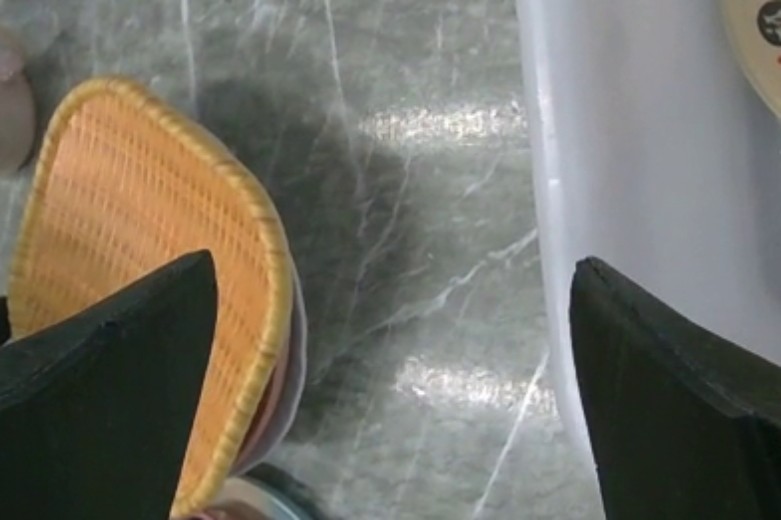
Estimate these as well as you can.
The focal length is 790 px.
**If a spotlight crossed the photo starting at the right edge, would it light the orange woven-pattern plate @ x=136, y=188 before or after lighting the centre?**
after

**If this photo were cropped to just its left half, would most of the orange woven-pattern plate @ x=136, y=188 survive the crop?**
yes

